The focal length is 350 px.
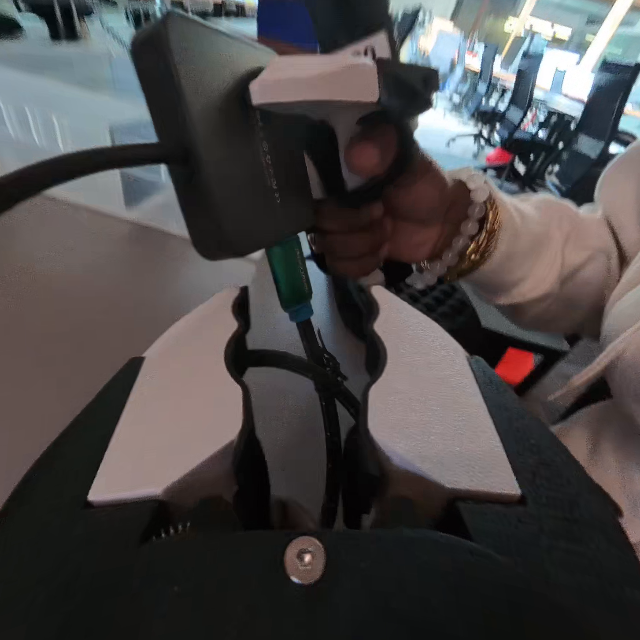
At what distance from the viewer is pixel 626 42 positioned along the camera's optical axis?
14.852ft

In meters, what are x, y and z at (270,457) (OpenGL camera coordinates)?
(-0.028, -0.074, -0.193)

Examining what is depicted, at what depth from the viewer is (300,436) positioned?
0.675ft

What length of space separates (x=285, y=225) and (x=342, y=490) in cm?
13.9

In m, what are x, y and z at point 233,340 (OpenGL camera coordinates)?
(-0.024, -0.005, -0.097)

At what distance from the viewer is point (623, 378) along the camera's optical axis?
0.20 meters

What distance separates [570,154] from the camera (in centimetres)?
229.7

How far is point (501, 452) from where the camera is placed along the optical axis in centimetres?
7.0

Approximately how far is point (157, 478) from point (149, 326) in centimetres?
20.1

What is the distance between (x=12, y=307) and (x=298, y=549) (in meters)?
0.27

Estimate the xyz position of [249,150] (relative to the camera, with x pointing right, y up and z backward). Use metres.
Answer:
(-0.022, 0.052, -0.107)

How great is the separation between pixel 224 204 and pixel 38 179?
0.136 feet

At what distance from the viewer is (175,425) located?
2.87 inches

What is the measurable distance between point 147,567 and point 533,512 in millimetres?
60

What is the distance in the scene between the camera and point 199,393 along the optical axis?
0.264 feet

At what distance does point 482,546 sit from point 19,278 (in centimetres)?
31.2

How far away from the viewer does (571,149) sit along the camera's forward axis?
2.31 meters

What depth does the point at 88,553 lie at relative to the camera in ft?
0.17
